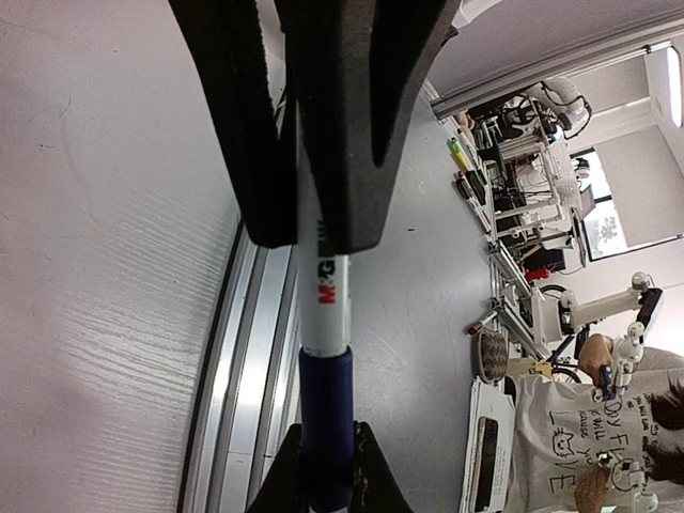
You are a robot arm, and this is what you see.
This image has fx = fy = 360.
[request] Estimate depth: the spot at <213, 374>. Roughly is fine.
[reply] 21 centimetres
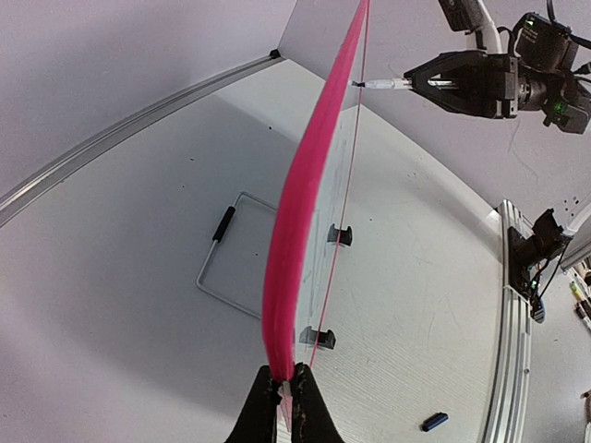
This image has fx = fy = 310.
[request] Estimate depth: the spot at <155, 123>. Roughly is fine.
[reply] 47 centimetres
